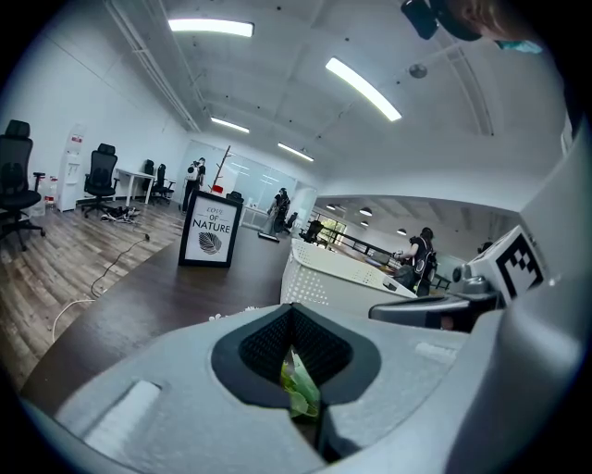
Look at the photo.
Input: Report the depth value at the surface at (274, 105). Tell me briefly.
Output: The scene depth at the surface at (274, 105) is 2.973 metres.
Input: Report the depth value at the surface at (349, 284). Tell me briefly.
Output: The scene depth at the surface at (349, 284) is 0.261 metres.
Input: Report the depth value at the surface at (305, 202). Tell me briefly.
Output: The scene depth at the surface at (305, 202) is 5.056 metres.
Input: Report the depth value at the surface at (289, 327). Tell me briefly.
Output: The scene depth at the surface at (289, 327) is 0.096 metres.
